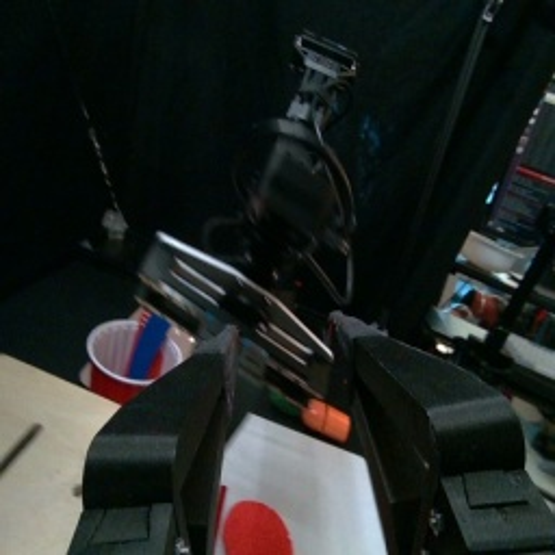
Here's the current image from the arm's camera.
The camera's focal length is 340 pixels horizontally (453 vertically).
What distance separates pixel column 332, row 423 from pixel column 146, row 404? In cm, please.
About 48.6 cm, straight-line.
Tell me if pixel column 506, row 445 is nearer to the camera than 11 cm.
Yes
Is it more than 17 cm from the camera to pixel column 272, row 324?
Yes
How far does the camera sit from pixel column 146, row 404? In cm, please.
8.6 cm or so.
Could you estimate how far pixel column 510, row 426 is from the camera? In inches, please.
The camera is 2.8 in from pixel column 510, row 426.
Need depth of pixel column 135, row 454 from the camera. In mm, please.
Pixel column 135, row 454 sits about 71 mm away.
